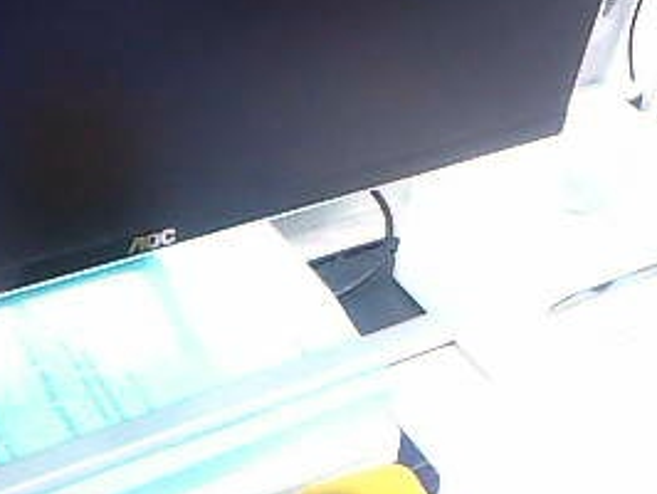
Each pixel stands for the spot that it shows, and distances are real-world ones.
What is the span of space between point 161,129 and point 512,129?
8.86 inches

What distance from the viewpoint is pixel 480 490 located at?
0.67 meters

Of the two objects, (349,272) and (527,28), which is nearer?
(527,28)

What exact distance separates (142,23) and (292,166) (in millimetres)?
128

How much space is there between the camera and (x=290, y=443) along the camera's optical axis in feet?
1.88

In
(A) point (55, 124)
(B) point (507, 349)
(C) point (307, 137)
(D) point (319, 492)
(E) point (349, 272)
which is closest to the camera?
(A) point (55, 124)

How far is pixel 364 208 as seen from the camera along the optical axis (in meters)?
0.86

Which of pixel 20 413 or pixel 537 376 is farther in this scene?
pixel 537 376

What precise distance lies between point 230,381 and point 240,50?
0.598 ft

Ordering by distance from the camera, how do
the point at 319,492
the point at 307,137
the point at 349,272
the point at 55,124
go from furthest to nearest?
the point at 349,272 > the point at 307,137 > the point at 319,492 > the point at 55,124

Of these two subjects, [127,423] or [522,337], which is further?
[522,337]

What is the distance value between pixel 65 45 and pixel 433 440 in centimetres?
37.4

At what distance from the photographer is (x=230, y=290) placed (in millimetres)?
623

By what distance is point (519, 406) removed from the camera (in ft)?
2.38

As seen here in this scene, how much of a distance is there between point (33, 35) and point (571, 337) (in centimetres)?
46.6

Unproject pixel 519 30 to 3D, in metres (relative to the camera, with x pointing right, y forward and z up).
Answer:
(0.096, 0.565, 0.108)

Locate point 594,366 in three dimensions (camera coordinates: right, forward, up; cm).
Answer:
(18.0, 76.5, -8.1)

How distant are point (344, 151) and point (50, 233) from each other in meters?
0.15

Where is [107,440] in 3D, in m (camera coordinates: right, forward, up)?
(-0.105, 0.529, -0.092)

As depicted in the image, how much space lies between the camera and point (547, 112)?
62.6 centimetres

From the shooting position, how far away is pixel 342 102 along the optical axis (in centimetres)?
52.6

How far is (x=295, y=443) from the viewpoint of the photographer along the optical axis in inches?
22.67

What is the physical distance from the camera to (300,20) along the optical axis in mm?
478
